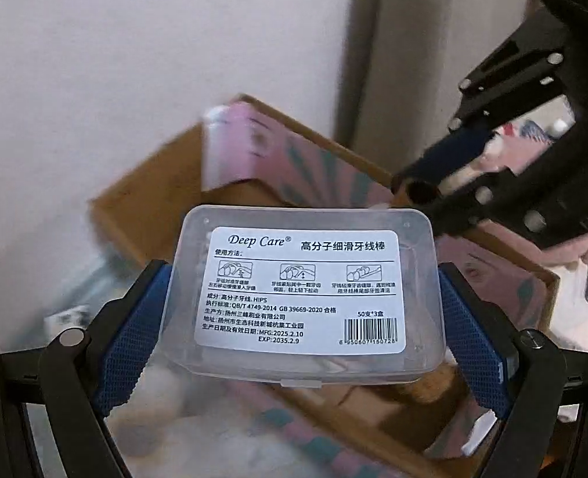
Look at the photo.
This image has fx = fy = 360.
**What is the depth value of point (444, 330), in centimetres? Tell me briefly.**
The depth of point (444, 330) is 9.5 cm.

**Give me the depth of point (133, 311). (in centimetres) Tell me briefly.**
Measured from the camera, point (133, 311) is 8.9 cm away.

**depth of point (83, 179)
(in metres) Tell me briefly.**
From the viewpoint of this photo, point (83, 179) is 0.239 m away.

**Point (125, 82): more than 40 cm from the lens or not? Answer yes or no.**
No.

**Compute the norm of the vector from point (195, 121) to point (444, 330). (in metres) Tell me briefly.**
Measured point to point, point (195, 121) and point (444, 330) are 0.276 m apart.

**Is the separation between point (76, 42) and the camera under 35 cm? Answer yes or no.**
Yes.

